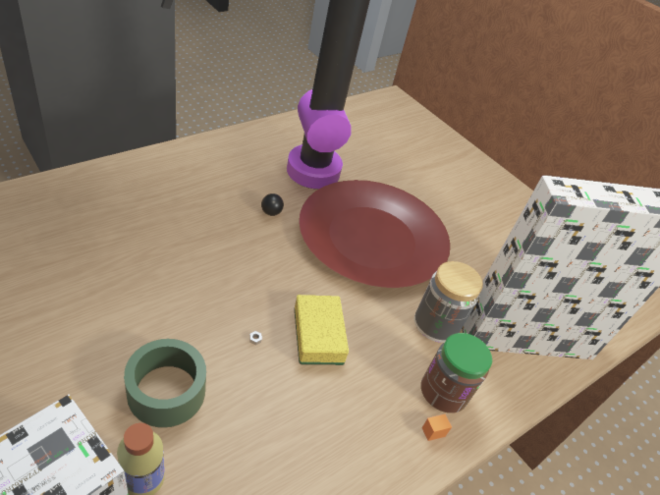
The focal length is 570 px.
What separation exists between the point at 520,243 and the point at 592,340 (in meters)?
0.238

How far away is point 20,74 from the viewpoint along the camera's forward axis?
5.280 feet

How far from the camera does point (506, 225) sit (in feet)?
3.616

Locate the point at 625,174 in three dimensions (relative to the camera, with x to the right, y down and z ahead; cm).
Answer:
(51.8, -12.9, 103.7)

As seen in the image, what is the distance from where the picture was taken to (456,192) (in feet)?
3.762

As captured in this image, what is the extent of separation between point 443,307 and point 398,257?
183mm

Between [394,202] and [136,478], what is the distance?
0.666 m

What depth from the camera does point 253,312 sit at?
0.846 meters

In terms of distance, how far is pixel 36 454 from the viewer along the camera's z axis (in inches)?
21.81

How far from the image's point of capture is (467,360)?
73.0 centimetres

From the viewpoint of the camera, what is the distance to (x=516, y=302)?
0.798 meters

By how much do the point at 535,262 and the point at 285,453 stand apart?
397mm

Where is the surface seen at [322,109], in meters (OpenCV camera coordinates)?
(-0.013, -0.237, 0.978)

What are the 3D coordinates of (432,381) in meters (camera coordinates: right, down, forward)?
(0.136, 0.178, 0.766)

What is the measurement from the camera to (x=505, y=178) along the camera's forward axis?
3.980ft

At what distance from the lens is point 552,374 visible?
0.870 meters

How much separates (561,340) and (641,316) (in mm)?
224

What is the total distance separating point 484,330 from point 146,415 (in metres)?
0.483
